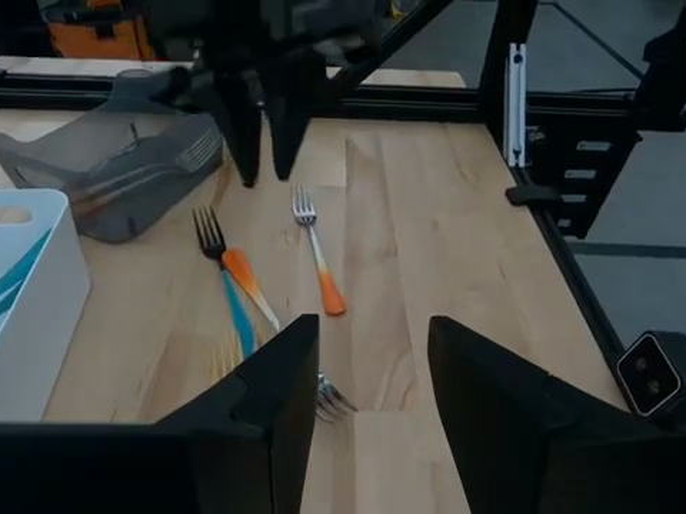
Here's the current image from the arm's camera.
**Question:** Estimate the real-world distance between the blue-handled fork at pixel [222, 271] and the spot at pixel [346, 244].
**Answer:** Estimated: 4.6 inches.

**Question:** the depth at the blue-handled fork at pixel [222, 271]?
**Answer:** About 16.0 inches.

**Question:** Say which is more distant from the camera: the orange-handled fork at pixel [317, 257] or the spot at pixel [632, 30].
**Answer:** The spot at pixel [632, 30] is deeper.

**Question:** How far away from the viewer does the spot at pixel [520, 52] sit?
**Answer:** Roughly 22.4 inches.

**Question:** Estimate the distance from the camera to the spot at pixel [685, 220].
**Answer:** 71.2 inches from the camera.

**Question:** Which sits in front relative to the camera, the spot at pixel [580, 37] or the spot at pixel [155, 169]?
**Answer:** That would be the spot at pixel [155, 169].

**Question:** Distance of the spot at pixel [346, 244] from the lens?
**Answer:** 17.4 inches.

